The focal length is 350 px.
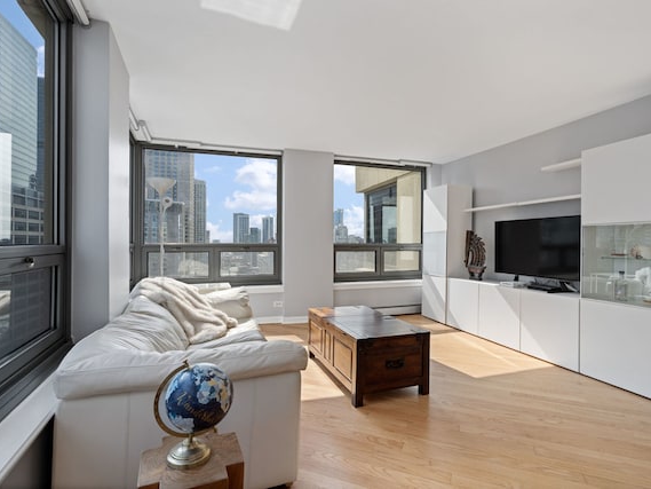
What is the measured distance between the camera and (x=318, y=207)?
506 cm

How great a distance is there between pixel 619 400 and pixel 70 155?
4.09 m

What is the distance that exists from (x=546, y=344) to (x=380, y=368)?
1.94m

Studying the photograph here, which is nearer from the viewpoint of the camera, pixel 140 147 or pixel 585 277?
pixel 585 277

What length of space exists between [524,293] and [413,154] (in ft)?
8.18

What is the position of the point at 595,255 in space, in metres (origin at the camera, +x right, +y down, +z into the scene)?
(2.44, 0.10, 3.07)

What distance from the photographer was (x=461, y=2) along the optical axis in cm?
188

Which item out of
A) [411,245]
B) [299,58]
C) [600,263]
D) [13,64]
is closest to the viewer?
[13,64]

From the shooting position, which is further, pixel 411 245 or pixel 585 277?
pixel 411 245

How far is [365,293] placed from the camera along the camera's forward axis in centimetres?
536

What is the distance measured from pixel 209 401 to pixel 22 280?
1198 millimetres

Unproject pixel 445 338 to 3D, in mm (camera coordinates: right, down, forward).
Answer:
(1484, 1155, 4265)

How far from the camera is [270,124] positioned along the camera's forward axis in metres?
3.91

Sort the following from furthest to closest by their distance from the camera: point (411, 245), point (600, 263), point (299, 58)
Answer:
point (411, 245)
point (600, 263)
point (299, 58)

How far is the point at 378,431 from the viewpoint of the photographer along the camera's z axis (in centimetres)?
222

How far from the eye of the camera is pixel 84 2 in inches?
77.9

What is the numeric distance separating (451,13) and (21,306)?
8.61ft

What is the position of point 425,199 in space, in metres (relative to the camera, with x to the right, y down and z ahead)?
(1.55, -0.69, 5.37)

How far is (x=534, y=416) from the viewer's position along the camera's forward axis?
2373mm

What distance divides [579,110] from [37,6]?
4153 mm

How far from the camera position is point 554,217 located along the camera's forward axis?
377 centimetres

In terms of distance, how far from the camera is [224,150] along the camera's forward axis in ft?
16.1

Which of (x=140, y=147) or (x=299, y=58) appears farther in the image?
(x=140, y=147)
